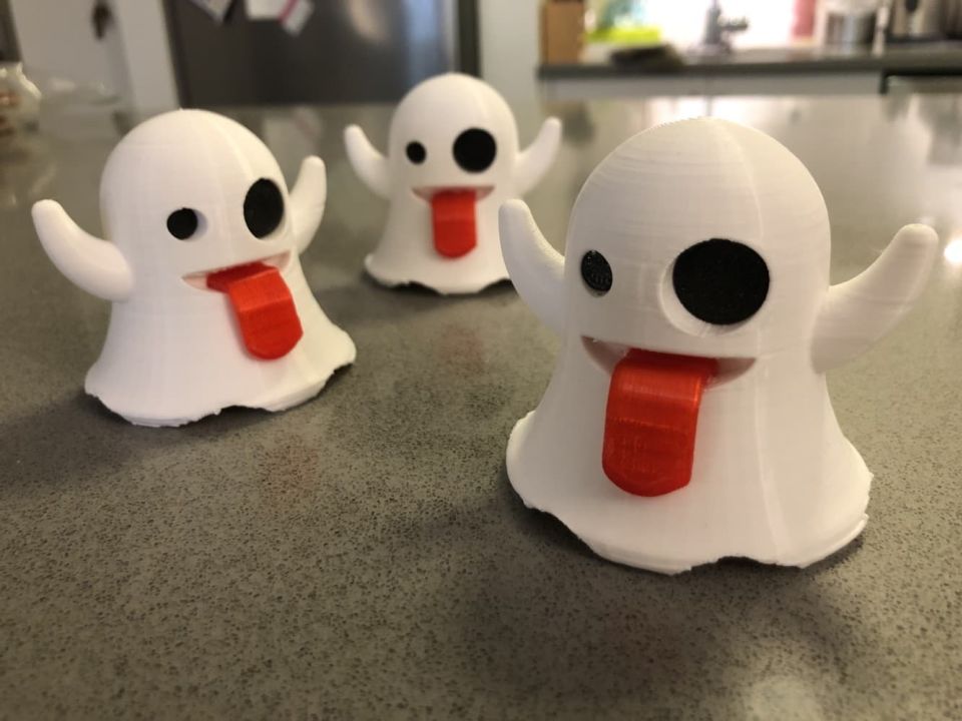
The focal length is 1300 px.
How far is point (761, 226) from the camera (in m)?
0.167
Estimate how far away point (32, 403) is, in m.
0.235
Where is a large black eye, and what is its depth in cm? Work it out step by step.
Pixel: (720, 281)
Endpoints: (672, 271), (768, 290)
Span in the image = √((768 - 672)² + (290 - 271)²) = 98 px
Physical span ≈ 1.3 cm
Depth = focal length · physical span / span in the image = 1300 · 1.3 / 98 = 17.2 cm
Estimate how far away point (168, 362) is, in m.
0.220
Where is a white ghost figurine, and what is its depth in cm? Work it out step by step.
Pixel: (700, 354)
Endpoints: (688, 567), (708, 118)
Span in the image = √((708 - 688)² + (567 - 118)²) = 449 px
Physical span ≈ 6.1 cm
Depth = focal length · physical span / span in the image = 1300 · 6.1 / 449 = 17.7 cm
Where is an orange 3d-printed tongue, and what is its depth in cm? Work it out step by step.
Pixel: (653, 421)
Endpoints: (636, 495), (668, 354)
Span in the image = √((668 - 636)² + (495 - 354)²) = 145 px
Physical span ≈ 1.9 cm
Depth = focal length · physical span / span in the image = 1300 · 1.9 / 145 = 17.0 cm
